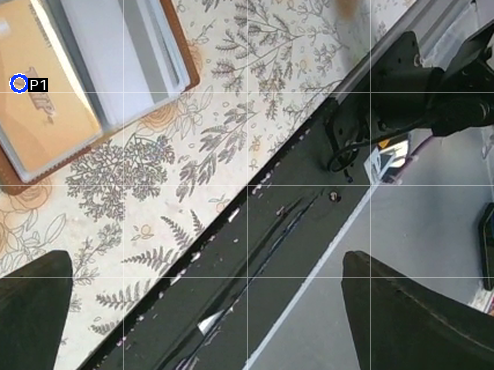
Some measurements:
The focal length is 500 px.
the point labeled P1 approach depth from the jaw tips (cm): 13.6
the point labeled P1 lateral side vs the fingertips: left
